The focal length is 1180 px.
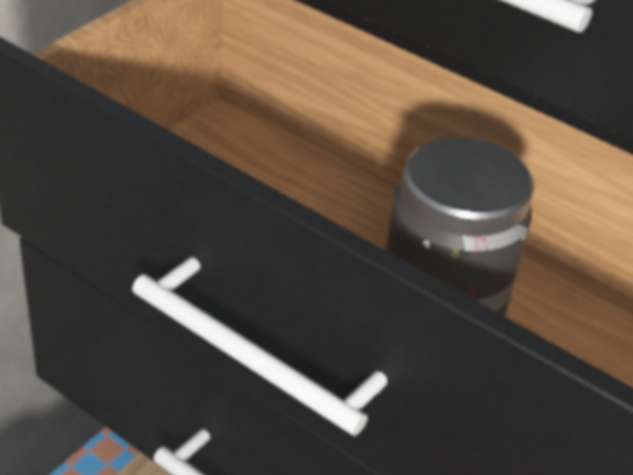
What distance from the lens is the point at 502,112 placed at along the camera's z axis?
0.697m

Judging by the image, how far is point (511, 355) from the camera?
50.3cm

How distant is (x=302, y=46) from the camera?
30.34 inches

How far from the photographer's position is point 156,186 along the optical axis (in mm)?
603

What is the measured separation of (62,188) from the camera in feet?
2.167

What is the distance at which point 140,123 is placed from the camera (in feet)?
1.948

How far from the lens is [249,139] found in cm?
81.1
